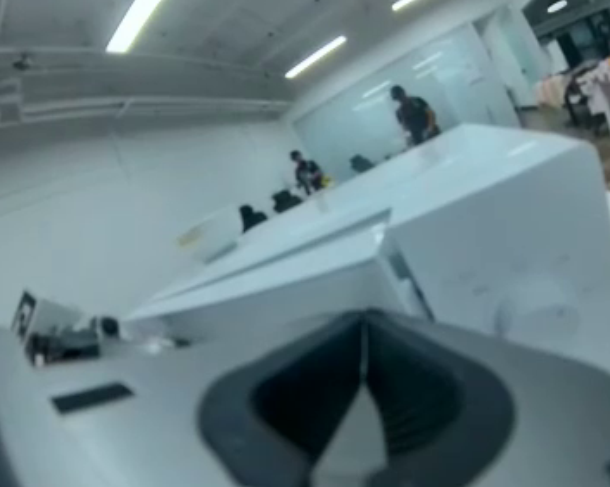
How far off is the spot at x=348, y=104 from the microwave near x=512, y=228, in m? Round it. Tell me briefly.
~5.2 m

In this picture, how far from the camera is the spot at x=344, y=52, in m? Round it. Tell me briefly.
Estimated at 4.2 m.

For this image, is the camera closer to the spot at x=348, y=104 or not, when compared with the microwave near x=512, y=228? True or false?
false

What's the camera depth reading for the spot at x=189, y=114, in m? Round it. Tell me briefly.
Looks like 3.7 m.

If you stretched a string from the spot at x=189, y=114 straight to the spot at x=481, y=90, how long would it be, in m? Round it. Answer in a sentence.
It comes to 5.0 m.

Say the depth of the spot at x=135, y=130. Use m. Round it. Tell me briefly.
Somewhere near 3.0 m.

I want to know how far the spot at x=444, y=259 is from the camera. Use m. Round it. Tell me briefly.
0.1 m.

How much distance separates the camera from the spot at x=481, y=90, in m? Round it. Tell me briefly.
3.3 m from the camera.

